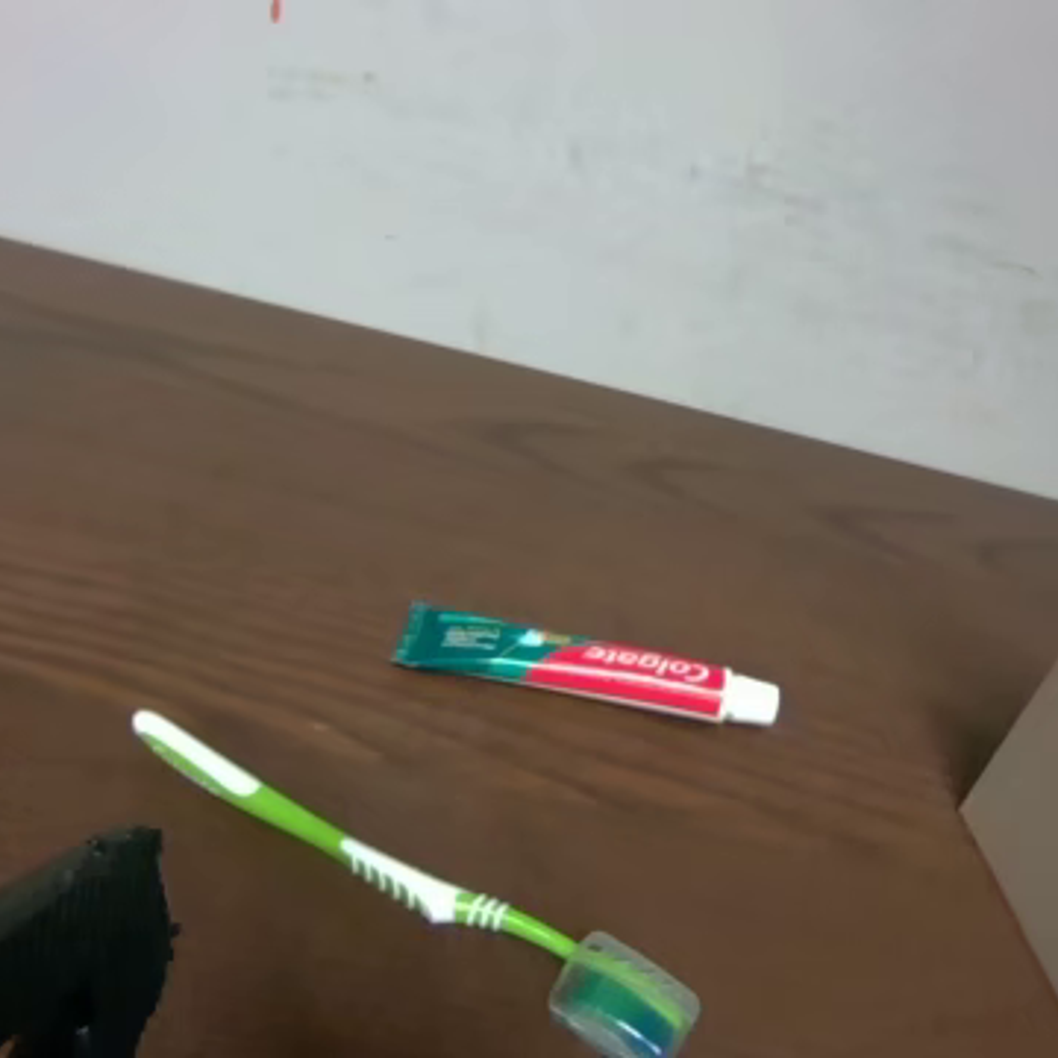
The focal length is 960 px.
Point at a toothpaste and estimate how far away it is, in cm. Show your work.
Location: (468, 645)
Opposite edges: (405, 633), (777, 707)
Size in pixels = sqrt((777 - 405)**2 + (707 - 633)**2) = 379 px
True size ~ 14.5 cm
Distance from the camera = focal length * true size / size in pixels = 960 * 14.5 / 379 = 36.7 cm
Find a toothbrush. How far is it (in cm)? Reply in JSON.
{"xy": [627, 1003], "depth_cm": 25.2}
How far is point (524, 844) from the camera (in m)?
0.305
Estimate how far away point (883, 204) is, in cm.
55.2
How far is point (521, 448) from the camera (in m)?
0.525
